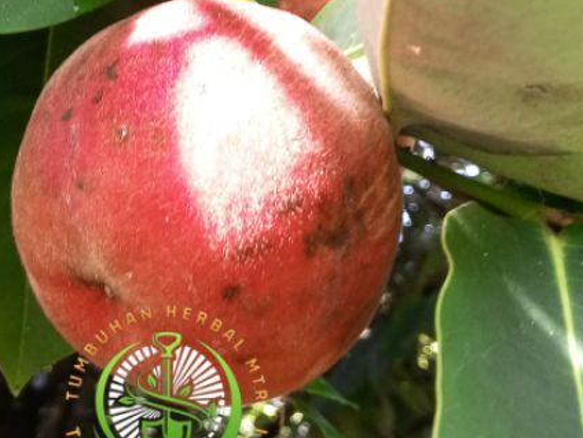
the red fruit at [211, 185] breadth (cm) ... 8.2
camera range to the red fruit at [211, 185] (cm) ... 35.9
